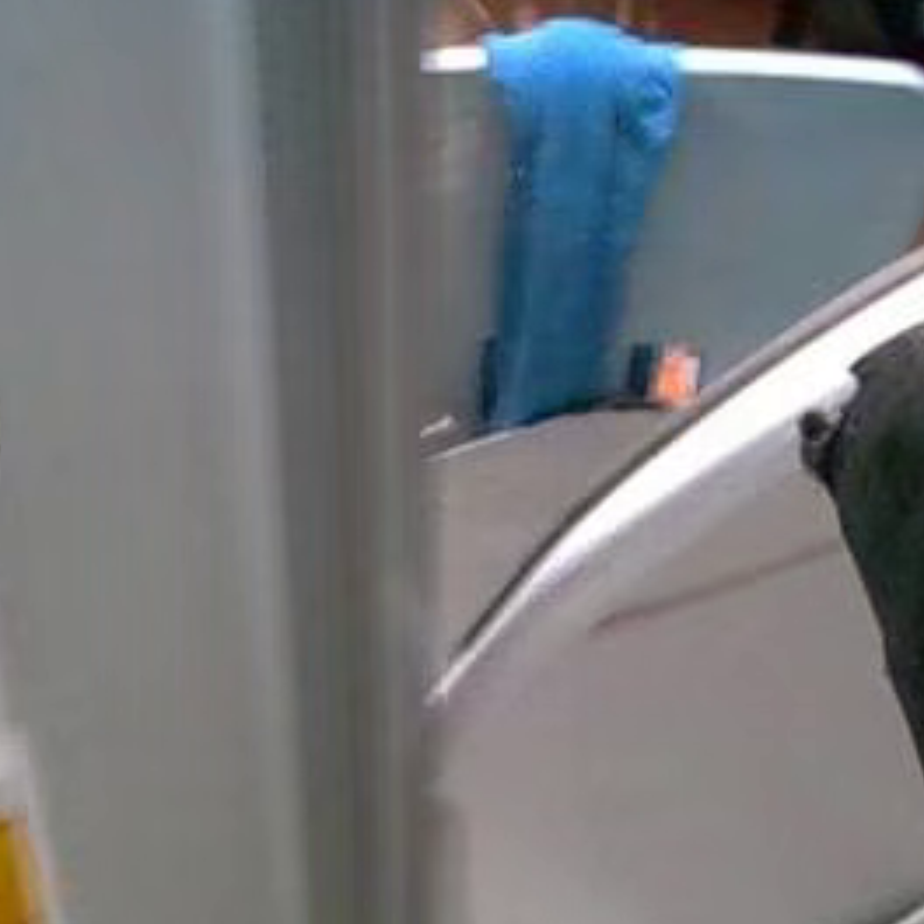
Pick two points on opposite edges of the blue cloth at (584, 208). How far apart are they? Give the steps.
True span ≈ 24.1 cm
Edge pixels: (584, 19), (584, 404)
Apparent span = 404 − 19 = 385 px
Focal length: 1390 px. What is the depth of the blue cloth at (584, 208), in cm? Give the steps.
Depth = focal length × true span ÷ apparent span = 1390 × 24.1 ÷ 385 = 87.0 cm
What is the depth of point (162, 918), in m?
0.408
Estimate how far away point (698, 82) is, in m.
0.804
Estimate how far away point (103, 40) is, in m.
0.294
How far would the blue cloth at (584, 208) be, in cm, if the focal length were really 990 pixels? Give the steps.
Depth = focal length × true span ÷ apparent span = 990 × 24.1 ÷ 385 = 62.0 cm
